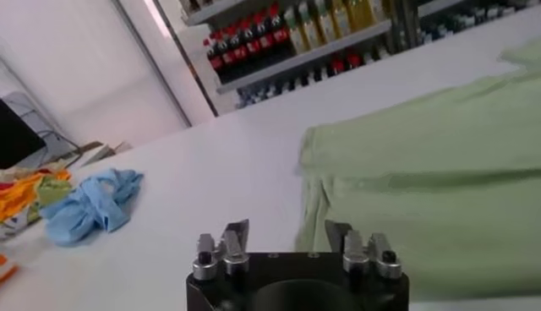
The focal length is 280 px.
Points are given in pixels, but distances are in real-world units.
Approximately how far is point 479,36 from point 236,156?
1.721ft

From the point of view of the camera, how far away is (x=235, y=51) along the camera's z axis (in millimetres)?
1362

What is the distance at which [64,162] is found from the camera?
45.40 inches

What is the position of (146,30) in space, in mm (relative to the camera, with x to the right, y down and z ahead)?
(-875, -916, 1953)

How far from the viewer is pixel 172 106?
2214 millimetres

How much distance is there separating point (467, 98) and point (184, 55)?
1.200m

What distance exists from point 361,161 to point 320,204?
0.084m

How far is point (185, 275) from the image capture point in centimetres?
34.2

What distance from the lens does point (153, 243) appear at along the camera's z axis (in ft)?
1.390

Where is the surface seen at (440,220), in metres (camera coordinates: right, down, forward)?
(0.158, 0.056, 0.258)

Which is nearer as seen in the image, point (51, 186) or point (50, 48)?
point (51, 186)

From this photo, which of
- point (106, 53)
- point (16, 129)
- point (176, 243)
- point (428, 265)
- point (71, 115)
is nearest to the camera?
point (428, 265)

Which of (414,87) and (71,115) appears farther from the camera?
(71,115)

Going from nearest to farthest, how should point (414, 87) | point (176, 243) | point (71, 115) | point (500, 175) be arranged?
point (500, 175) → point (176, 243) → point (414, 87) → point (71, 115)

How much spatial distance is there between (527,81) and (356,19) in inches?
39.40

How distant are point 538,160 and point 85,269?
1.979ft

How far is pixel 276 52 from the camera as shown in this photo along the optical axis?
1.356 m

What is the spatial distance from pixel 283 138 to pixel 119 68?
209.4cm

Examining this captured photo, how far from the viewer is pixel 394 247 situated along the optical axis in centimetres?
25.5

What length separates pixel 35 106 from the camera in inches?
95.82

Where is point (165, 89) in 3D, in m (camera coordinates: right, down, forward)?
(-0.810, -0.543, 2.134)

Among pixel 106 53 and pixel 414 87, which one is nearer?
pixel 414 87

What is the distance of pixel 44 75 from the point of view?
225.8 cm
